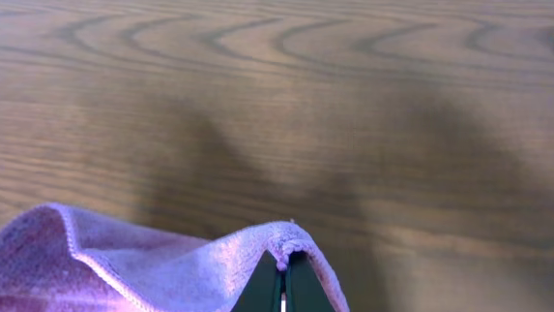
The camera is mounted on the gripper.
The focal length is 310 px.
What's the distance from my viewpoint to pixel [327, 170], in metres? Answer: Close to 0.334 m.
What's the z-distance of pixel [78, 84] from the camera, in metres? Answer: Depth: 0.393 m.
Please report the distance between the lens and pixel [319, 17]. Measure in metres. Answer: 0.412 m.
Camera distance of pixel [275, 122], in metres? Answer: Pixel [275, 122] sits about 0.358 m away.
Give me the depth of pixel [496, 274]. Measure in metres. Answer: It's about 0.287 m away.
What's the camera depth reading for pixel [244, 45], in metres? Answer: About 0.402 m.
